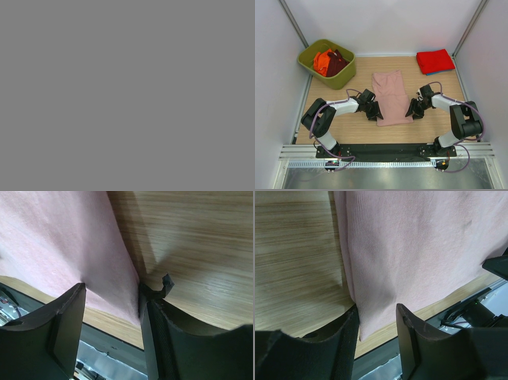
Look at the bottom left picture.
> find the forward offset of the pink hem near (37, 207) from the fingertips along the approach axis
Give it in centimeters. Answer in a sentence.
Along where the gripper points, the separation between its tips and the pink hem near (37, 207) is 2 centimeters.
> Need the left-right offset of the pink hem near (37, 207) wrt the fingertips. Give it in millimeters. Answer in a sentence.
The left/right gap between the gripper fingers and the pink hem near (37, 207) measures 43 millimeters left.
